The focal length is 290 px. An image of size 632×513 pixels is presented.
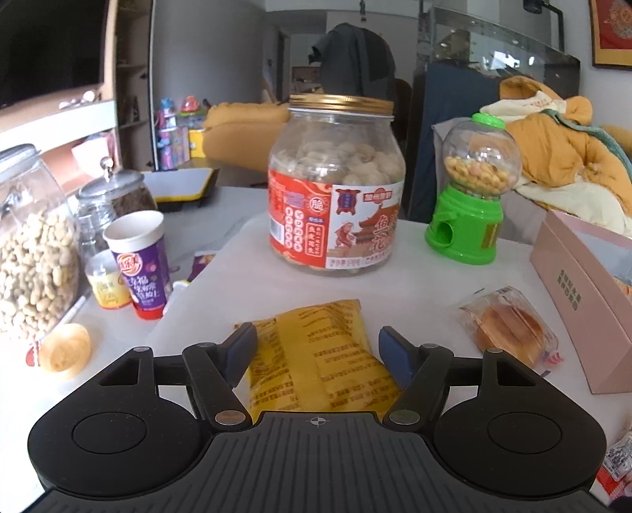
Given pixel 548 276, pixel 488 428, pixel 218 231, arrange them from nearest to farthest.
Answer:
pixel 488 428
pixel 548 276
pixel 218 231

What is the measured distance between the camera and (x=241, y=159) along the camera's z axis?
1.412m

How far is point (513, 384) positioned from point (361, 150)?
0.185 meters

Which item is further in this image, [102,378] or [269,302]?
[269,302]

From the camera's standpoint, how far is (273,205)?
24.2 cm

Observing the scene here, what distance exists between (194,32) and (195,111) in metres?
0.953

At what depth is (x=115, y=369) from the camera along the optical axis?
7.1cm

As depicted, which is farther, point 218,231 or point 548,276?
point 218,231

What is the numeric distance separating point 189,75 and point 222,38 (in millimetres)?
903

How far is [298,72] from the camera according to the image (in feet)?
14.109

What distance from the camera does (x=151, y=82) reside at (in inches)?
67.93

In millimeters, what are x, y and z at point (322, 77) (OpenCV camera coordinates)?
(24, -776, 1079)

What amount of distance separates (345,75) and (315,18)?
13.911 feet

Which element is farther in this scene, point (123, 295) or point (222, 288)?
point (123, 295)

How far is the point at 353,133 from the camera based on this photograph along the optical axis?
207mm

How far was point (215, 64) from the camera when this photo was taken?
2832 millimetres

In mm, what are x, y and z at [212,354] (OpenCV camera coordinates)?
(-36, 32, 93)

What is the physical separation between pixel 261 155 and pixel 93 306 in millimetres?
1179

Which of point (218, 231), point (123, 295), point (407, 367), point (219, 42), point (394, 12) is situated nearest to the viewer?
point (407, 367)

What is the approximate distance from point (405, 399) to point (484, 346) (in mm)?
136

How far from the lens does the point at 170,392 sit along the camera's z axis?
133 mm

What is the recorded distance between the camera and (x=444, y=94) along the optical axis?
1.176 m

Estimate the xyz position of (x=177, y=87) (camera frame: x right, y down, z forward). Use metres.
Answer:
(-1.398, -1.749, 2.355)
